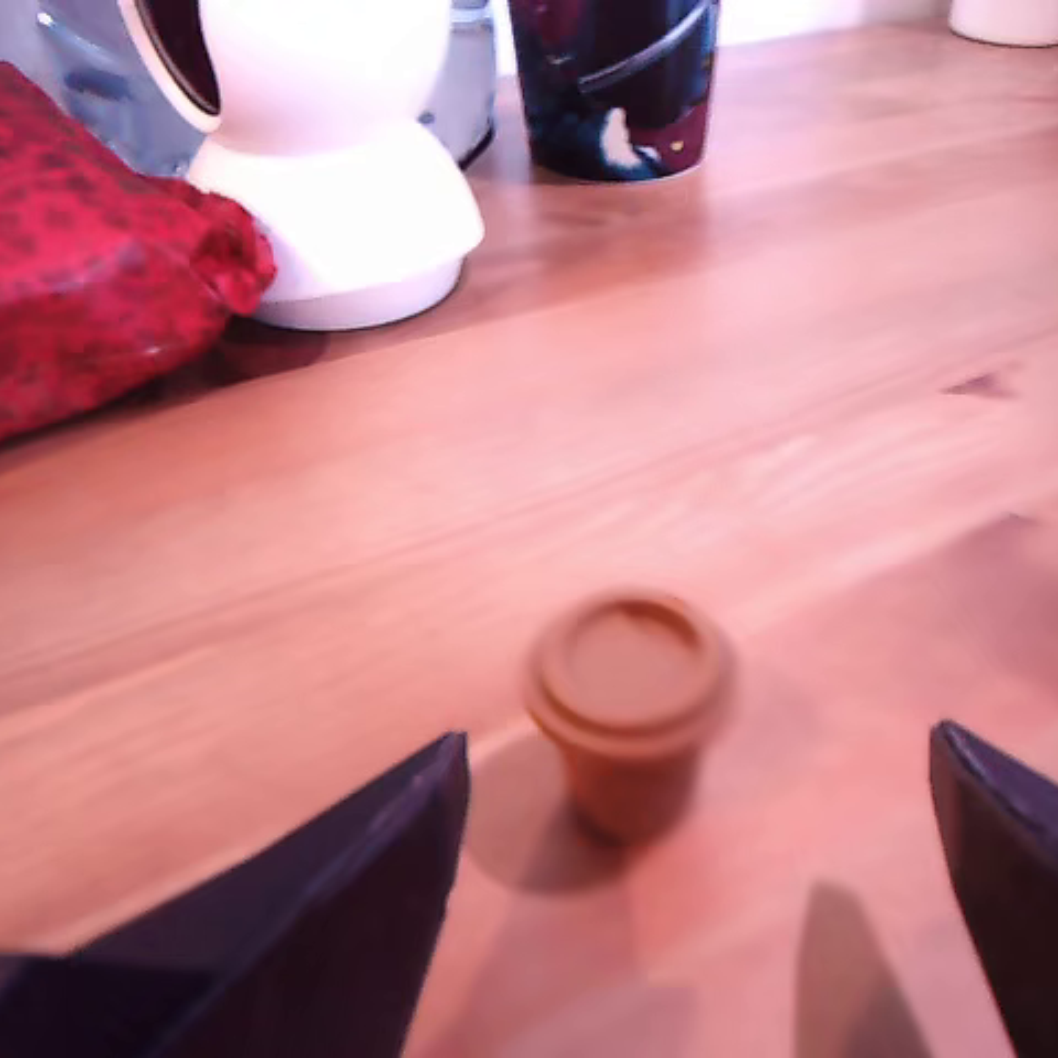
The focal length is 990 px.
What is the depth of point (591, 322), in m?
0.29
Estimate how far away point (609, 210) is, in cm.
35.3
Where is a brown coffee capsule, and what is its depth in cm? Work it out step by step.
Location: (631, 671)
Endpoints: (561, 746), (729, 664)
Span in pixels = sqrt((729 - 561)^2 + (746 - 664)^2) = 187 px
Real span ≈ 2.6 cm
Depth = focal length * real span / span in pixels = 990 * 2.6 / 187 = 13.8 cm
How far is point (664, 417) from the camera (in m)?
0.25
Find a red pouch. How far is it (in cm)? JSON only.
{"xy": [98, 274], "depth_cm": 21.9}
